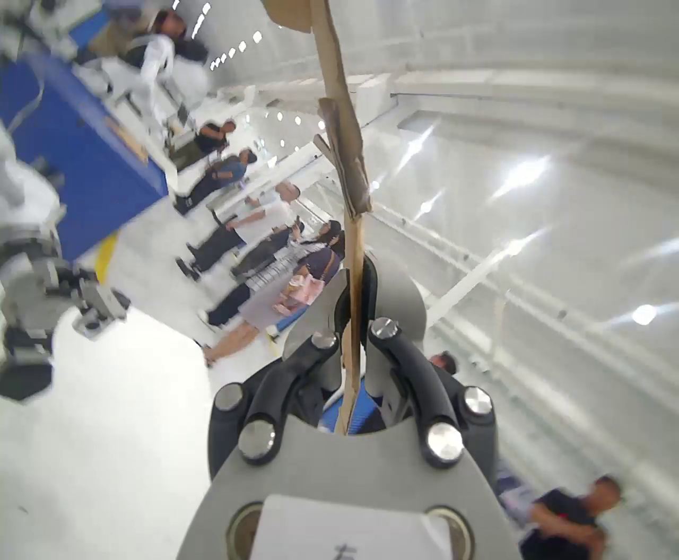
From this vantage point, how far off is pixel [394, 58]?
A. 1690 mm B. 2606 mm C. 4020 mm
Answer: C. 4020 mm
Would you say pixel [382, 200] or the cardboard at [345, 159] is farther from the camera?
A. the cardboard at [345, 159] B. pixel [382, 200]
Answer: B. pixel [382, 200]
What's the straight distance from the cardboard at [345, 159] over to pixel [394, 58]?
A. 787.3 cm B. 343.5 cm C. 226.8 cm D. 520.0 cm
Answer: D. 520.0 cm
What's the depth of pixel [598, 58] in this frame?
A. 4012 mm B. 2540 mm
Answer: B. 2540 mm
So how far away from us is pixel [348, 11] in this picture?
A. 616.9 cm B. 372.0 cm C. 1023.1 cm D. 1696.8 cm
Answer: B. 372.0 cm
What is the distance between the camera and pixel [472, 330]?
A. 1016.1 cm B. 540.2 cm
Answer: B. 540.2 cm
